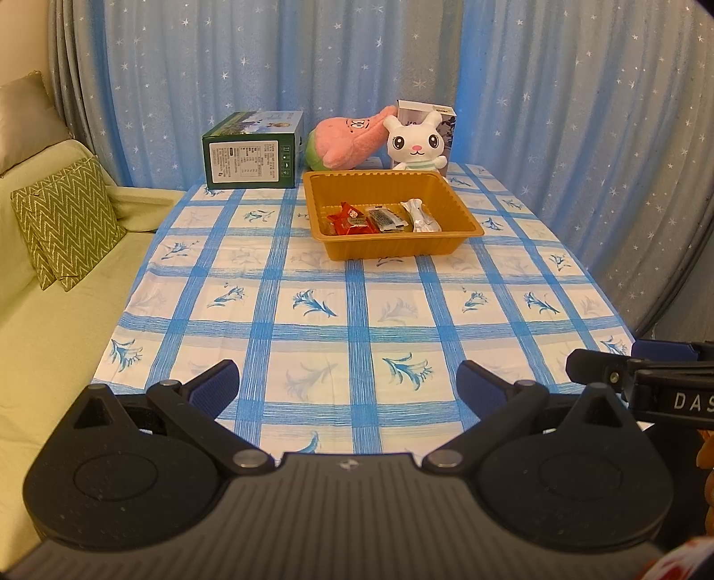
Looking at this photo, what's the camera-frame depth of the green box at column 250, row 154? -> about 63.8 cm
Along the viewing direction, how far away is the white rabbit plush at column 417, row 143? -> about 63.4 cm
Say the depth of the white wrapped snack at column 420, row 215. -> about 58.1 cm
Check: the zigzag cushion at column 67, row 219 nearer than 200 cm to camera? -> yes
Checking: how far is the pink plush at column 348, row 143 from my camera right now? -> about 69.6 cm
